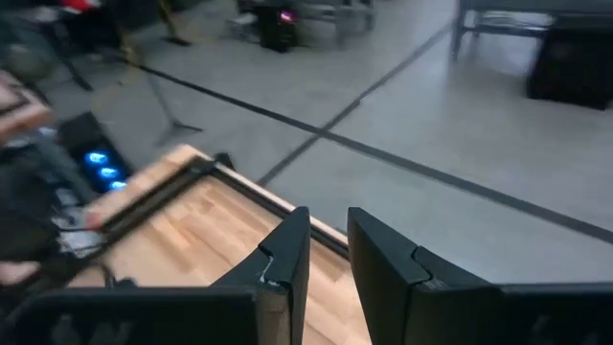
The range from the camera to point (x=508, y=289) is four centimetres.
Measured from the camera, point (x=470, y=146) is two hundred four centimetres away.
Point (x=39, y=288) appears at a camera distance of sixty-two centimetres.
In camera coordinates, point (x=592, y=43) has a depth of two hundred two centimetres.
The distance from the camera to point (x=168, y=100) comes out to three hundred twenty-five centimetres.
The real-world distance between point (x=470, y=146) and point (x=569, y=212) is approximately sixty-five centimetres.
